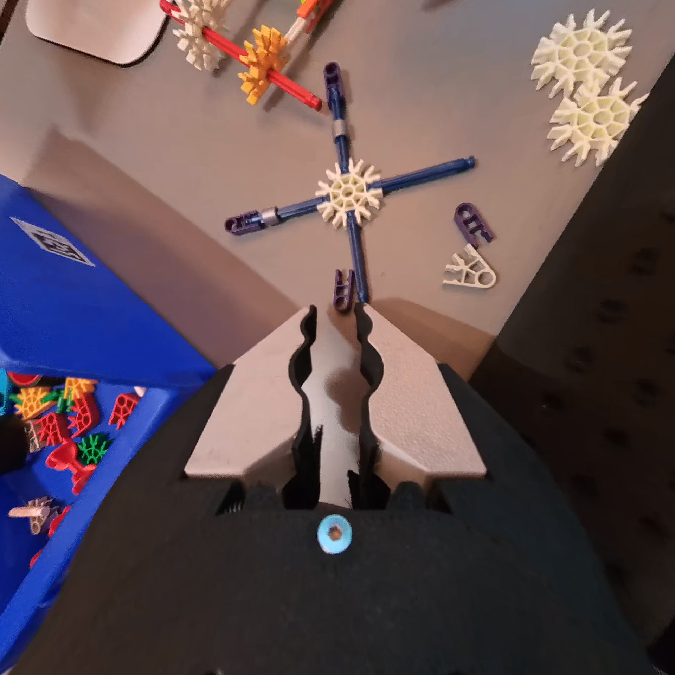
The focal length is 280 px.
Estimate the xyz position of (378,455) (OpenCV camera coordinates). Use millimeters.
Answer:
(10, 29, 70)

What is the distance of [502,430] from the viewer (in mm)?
72

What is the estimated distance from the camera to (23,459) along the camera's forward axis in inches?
8.31

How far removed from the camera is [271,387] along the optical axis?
0.085 meters

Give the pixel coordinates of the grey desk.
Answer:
(420,91)

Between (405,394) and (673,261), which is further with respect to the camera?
(673,261)

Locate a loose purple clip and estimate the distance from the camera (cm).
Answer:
[344, 290], 16.2 cm

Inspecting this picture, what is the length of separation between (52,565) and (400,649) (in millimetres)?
194

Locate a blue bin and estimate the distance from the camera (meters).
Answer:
(73, 292), 0.142 meters

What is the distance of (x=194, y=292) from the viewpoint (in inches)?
7.50

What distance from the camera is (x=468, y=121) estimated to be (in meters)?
0.149

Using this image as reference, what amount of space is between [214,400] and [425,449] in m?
0.058

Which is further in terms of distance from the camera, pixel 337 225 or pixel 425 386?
pixel 337 225

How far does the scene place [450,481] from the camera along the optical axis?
0.061 metres

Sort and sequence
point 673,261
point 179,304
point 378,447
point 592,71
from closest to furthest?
point 378,447 → point 673,261 → point 592,71 → point 179,304

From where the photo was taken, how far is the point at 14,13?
263 millimetres

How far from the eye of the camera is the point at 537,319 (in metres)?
0.122

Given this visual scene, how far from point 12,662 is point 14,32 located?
488 mm

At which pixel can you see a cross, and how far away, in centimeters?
[350,193], 16.5 centimeters

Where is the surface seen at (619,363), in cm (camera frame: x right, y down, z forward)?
(10.8, 1.0, 10.8)

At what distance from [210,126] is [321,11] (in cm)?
9.6
